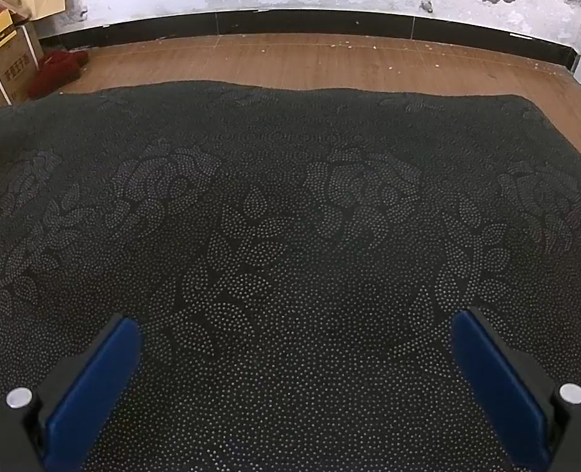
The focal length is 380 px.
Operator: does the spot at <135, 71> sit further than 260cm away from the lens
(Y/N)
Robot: N
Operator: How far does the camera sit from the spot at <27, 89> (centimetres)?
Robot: I'd estimate 119.9cm.
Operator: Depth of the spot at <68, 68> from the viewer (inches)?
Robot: Looks like 48.3in.
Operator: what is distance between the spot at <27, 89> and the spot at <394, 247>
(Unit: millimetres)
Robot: The distance is about 1604mm.
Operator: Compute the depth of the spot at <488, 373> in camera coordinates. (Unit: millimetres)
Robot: That's 87mm.
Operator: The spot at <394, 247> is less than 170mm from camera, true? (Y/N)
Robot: N
